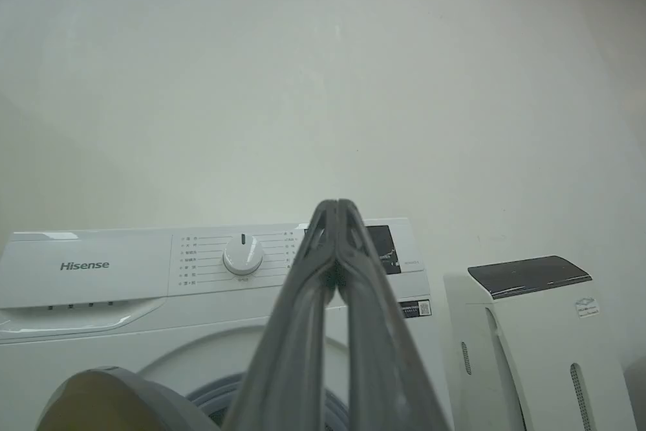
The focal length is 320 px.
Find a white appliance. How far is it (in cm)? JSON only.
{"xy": [542, 378], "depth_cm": 69.6}
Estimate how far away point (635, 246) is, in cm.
120.8
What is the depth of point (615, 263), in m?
1.159
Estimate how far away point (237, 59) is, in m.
1.000
